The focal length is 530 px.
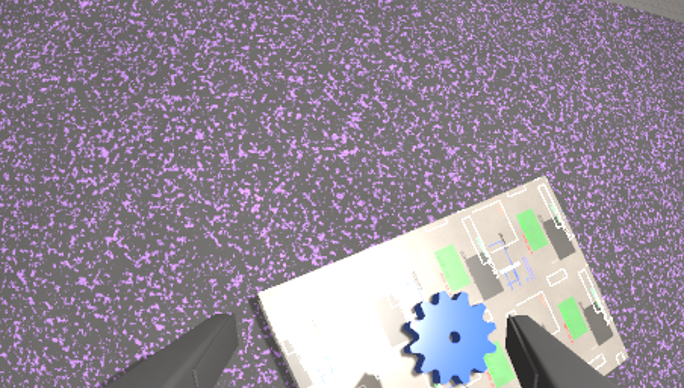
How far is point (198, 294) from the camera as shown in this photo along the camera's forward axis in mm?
259

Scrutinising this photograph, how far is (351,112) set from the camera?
0.310m

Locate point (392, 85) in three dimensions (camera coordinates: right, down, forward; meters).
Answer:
(0.031, -0.067, 0.322)

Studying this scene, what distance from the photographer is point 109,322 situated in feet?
0.803

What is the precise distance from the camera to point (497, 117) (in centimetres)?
33.2

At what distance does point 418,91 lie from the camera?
1.066 ft

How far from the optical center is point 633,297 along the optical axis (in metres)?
0.313

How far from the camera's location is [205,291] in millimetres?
260

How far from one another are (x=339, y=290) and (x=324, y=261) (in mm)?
23

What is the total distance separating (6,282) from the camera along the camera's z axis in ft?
0.780

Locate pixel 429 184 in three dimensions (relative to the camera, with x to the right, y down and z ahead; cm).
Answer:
(5.0, -0.6, 30.6)

